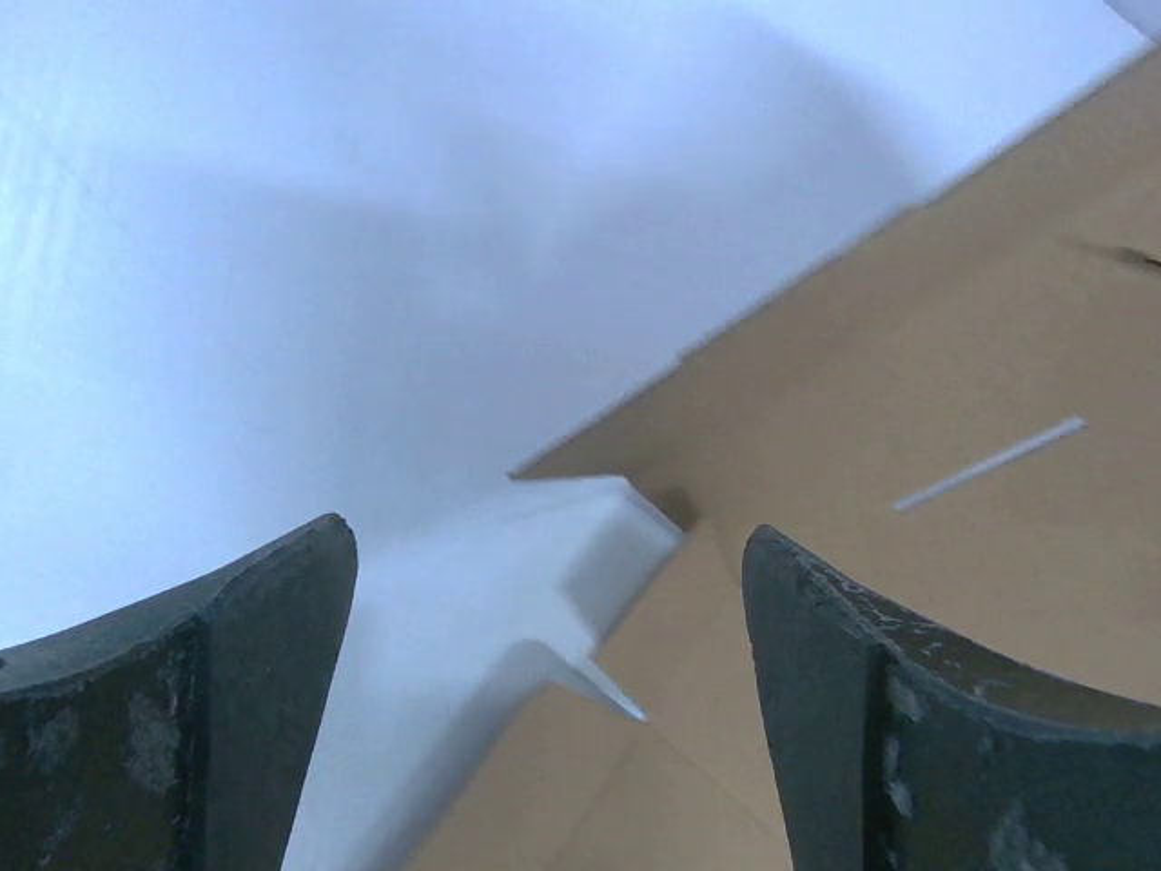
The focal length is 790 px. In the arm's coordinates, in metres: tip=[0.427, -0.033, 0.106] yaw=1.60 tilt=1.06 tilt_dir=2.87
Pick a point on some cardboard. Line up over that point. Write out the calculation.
Cardboard: at (1127, 552)
Going straight down, the gripper lands at: (412, 524)
Offset right in the picture ≈ 0.196 m
Offset up in the picture ≈ -0.006 m
Picture right, in the arm's axes = (cos(yaw), sin(yaw)) = (cos(1.60), sin(1.60)) = (-0.029, 1.000)
Picture up, in the arm's axes = (-sin(yaw), cos(yaw)) = (-1.000, -0.029)
Move = offset right · picture right + offset up · picture up = 0.196 · (-0.029, 1.000) + (-0.006) · (-1.000, -0.029) = (0.000, 0.196) m
New position = tip + move = (0.427, -0.033) + (0.000, 0.196) = (0.427, 0.163) m
Distance to move = √(0.000² + 0.196²) = 0.196 m
Lined up before moving (within 0.02 m)? 0.196 ≥ 0.02, so no
